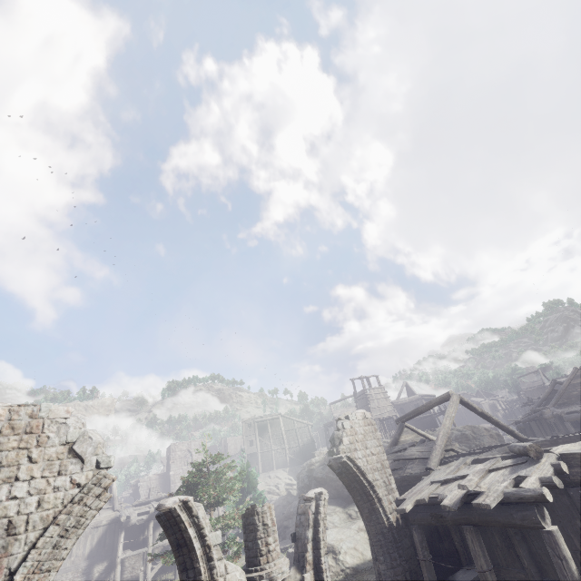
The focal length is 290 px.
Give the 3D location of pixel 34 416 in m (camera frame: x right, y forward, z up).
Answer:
(-5.82, 6.59, -2.85)

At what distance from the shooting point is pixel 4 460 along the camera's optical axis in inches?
236

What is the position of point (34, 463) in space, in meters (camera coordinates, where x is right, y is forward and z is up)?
(-5.47, 6.21, -3.70)

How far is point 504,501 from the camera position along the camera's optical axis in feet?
26.6

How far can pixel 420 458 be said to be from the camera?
46.2ft

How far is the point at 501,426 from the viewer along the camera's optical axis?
53.6 feet

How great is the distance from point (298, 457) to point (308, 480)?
79.1ft

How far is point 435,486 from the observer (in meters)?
10.4

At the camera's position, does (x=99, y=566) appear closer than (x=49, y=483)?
No

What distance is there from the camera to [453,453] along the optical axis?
1972 centimetres

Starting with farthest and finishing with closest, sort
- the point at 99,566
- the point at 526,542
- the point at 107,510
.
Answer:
the point at 107,510, the point at 99,566, the point at 526,542

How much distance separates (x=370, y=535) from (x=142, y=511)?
81.2 ft

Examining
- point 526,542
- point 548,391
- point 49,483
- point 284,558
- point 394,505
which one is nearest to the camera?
point 49,483

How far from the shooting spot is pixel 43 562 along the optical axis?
5.51 metres

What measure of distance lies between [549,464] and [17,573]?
1315 centimetres

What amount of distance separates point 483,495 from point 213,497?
37.9 ft

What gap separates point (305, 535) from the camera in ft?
29.9

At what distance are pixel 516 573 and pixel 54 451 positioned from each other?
555 inches

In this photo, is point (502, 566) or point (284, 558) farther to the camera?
point (502, 566)

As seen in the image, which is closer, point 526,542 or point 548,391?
point 526,542

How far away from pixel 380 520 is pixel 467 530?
10.9ft

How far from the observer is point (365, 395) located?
3934 centimetres

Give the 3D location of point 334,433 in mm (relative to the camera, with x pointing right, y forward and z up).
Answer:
(1898, 12523, -6164)
